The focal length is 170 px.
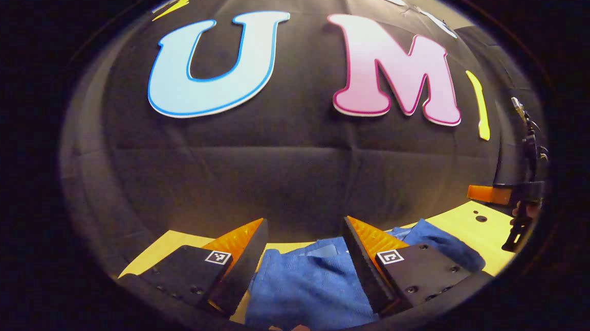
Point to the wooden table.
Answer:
[467,227]

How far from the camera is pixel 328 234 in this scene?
33.9 centimetres

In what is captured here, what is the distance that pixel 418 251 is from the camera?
0.06 m

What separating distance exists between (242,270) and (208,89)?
0.31m

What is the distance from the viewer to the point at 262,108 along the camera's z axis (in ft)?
0.85

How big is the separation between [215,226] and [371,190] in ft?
1.20

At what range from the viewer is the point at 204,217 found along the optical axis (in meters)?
0.33

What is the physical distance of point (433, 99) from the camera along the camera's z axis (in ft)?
0.78

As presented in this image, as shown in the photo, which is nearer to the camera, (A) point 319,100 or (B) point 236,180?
(A) point 319,100

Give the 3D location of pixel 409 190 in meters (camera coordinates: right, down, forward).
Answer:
(0.264, 0.066, 0.308)

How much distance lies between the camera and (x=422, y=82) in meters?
0.23

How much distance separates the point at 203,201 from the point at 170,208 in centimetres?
13.1

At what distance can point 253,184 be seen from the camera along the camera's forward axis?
0.30 metres

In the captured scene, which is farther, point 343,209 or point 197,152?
point 343,209

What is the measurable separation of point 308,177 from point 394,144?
18.4cm

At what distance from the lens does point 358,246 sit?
0.290 ft

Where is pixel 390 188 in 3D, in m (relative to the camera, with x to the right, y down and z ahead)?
(0.202, 0.057, 0.304)
